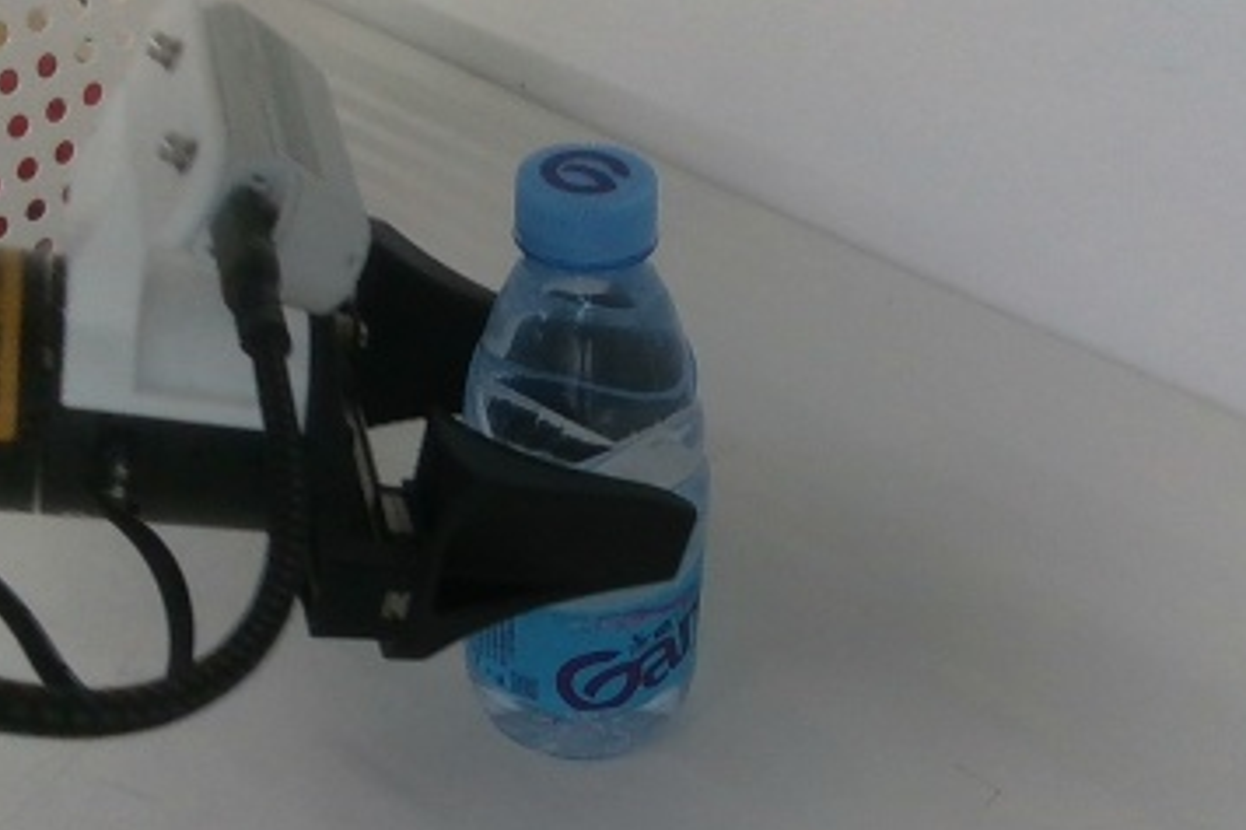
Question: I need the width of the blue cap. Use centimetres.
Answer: Around 3.0 cm, I'd say.

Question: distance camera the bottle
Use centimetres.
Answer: It's about 35.6 cm away.

